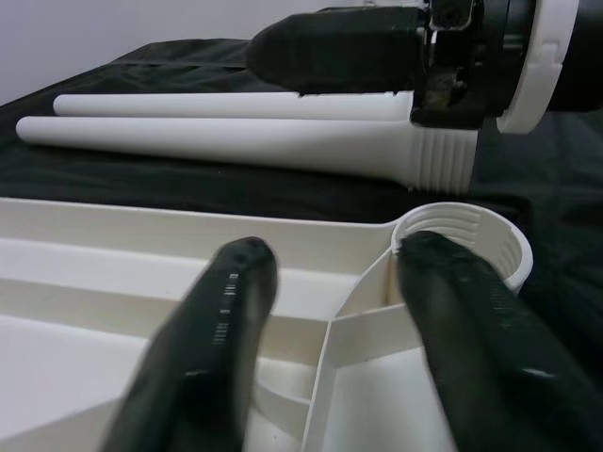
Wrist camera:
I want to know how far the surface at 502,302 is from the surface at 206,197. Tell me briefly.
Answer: Straight line: 22.3 cm.
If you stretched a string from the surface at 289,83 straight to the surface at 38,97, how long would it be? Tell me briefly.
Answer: Close to 47.4 cm.
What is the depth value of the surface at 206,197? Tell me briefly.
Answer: Maybe 26.3 cm.
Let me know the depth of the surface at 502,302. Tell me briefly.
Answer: Roughly 6.5 cm from the viewpoint.
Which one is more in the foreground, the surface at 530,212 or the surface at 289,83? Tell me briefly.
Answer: That's the surface at 289,83.
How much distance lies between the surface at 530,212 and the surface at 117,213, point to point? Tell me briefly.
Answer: Roughly 24.1 cm.
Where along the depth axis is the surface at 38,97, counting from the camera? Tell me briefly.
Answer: Roughly 48.4 cm.
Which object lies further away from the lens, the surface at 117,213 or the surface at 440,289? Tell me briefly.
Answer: The surface at 117,213 is further.
